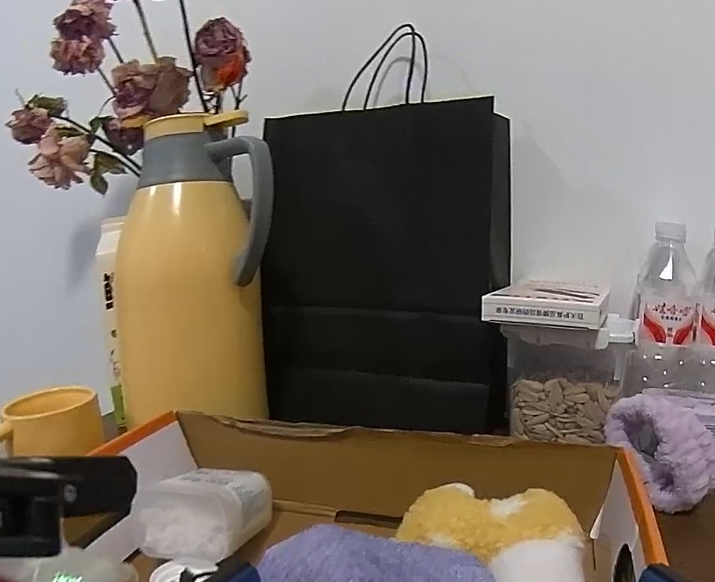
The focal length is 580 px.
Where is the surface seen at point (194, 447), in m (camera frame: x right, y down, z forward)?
(-0.127, 0.113, 0.419)

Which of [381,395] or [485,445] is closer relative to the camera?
[485,445]

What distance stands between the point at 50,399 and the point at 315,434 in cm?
28.6

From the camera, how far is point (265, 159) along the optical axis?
468 millimetres

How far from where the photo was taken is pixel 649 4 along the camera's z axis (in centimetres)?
52.2

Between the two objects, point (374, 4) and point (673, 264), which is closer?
point (673, 264)

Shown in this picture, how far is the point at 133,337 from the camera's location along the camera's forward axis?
483mm

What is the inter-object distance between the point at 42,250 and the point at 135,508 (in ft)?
2.405

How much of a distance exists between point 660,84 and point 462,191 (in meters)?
0.259

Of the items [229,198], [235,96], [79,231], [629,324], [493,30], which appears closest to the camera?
[629,324]

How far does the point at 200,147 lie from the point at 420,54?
0.935ft

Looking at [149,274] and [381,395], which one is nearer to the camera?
[149,274]

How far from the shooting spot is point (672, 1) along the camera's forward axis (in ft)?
1.677

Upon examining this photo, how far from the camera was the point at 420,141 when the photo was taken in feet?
1.724

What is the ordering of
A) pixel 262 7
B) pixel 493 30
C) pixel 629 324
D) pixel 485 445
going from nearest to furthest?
pixel 485 445 < pixel 629 324 < pixel 493 30 < pixel 262 7

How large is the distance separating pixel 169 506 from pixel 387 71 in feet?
1.716

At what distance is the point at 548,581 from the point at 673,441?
195 millimetres

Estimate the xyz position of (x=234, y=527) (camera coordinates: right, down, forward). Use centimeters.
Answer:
(-7.4, 13.1, 30.6)

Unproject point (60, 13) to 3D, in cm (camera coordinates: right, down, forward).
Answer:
(-55.0, -53.5, 87.0)

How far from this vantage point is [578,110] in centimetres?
56.7

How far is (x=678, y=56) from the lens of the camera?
516 millimetres

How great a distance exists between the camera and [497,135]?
19.58 inches

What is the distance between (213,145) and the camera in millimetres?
486
